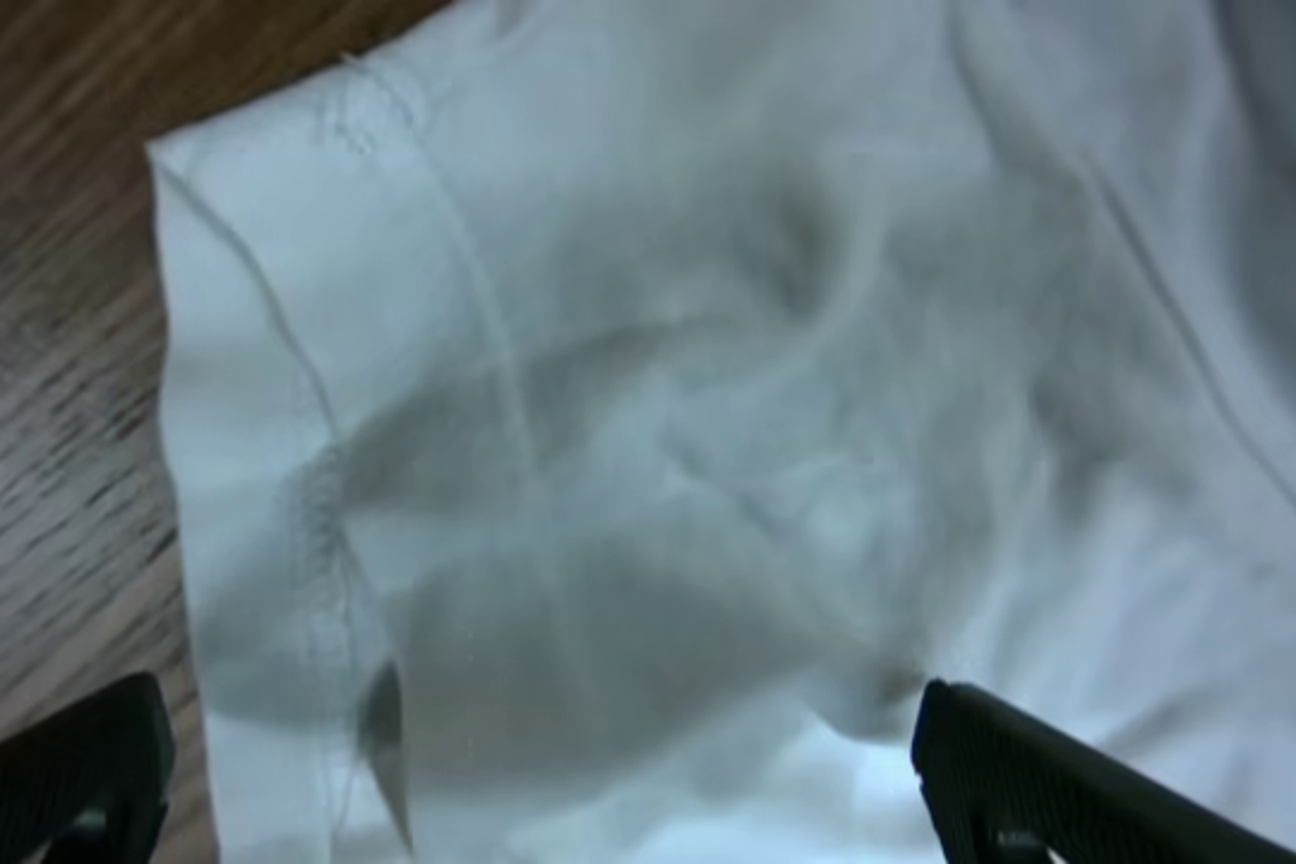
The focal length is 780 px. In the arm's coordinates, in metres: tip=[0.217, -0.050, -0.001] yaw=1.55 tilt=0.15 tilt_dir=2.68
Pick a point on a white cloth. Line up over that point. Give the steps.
White cloth: at (649, 512)
Where the gripper would land: (552, 651)
Gap right in the picture ≈ 0.013 m
Gap up in the picture ≈ 0.020 m
Picture right, in the arm's axes = (cos(yaw), sin(yaw)) = (cos(1.55), sin(1.55)) = (0.021, 1.000)
Picture up, in the arm's axes = (-sin(yaw), cos(yaw)) = (-1.000, 0.021)
Move = gap right × picture right + gap up × picture up = 0.013 × (0.021, 1.000) + 0.020 × (-1.000, 0.021) = (-0.020, 0.013) m
Target = tip + move = (0.217, -0.050) + (-0.020, 0.013) = (0.197, -0.037) m
Distance to move = √((-0.020)² + 0.013²) = 0.024 m
Lined up to begin with (within 0.02 m)? 0.024 ≥ 0.02, so no
